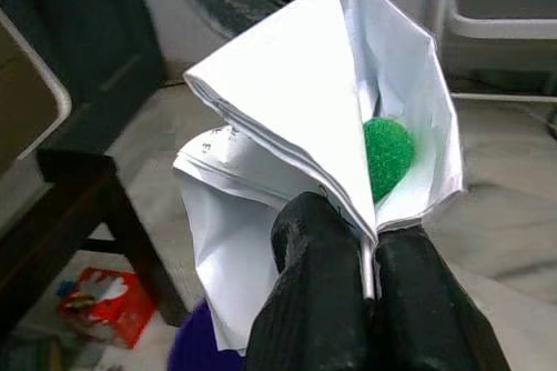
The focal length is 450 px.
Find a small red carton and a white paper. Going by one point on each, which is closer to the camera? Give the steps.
Small red carton: at (109, 309), depth: about 86.9 cm
White paper: at (296, 84), depth: about 9.5 cm
Depths: 9.5 < 86.9
Closer: white paper
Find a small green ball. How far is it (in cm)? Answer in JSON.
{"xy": [387, 140], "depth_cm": 10.1}
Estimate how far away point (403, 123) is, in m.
0.111
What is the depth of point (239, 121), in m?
0.093
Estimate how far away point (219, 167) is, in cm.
12.0
